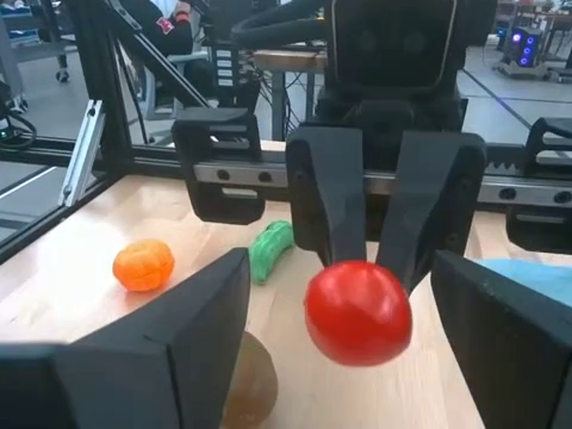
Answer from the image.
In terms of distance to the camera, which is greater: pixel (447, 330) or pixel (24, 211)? The more distant is pixel (24, 211).
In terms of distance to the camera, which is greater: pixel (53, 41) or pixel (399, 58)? The more distant is pixel (53, 41).
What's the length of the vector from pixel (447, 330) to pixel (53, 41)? Close to 5.124 metres.
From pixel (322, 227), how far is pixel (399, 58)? Best guess: 0.076 metres.
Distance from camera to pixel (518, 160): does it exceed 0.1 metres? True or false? True.
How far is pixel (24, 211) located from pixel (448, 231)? Around 2.493 metres.
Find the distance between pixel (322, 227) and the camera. Close to 0.152 metres.
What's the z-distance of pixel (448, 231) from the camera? The depth is 0.141 metres.
